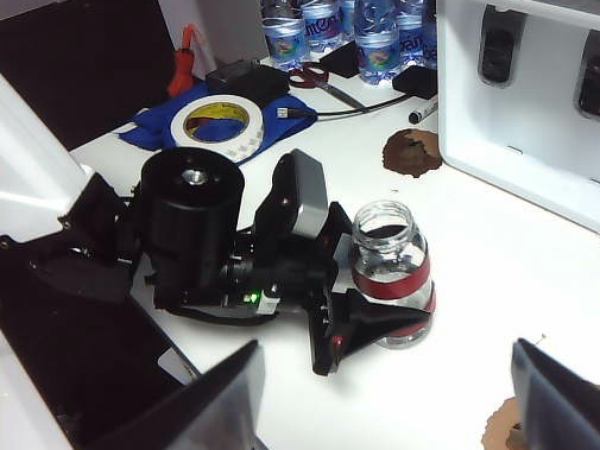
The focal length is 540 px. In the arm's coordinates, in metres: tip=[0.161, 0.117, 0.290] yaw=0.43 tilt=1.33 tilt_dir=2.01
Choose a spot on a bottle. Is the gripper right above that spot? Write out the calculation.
Bottle: at (392, 276)
Spot straight below the gripper: below the picture
Gap right in the picture ≈ 0.004 m
Gap up in the picture ≈ 0.210 m
Picture right, in the arm's axes = (cos(yaw), sin(yaw)) = (cos(0.43), sin(0.43)) = (0.909, 0.417)
Picture up, in the arm's axes = (-sin(yaw), cos(yaw)) = (-0.417, 0.909)
Move = gap right × picture right + gap up × picture up = 0.004 × (0.909, 0.417) + 0.210 × (-0.417, 0.909) = (-0.084, 0.193) m
Goal = tip + move = (0.161, 0.117) + (-0.084, 0.193) = (0.077, 0.310) m
Distance to move = √((-0.084)² + 0.193²) = 0.210 m
Lined up (within 0.02 m)? 0.210 ≥ 0.02, so no
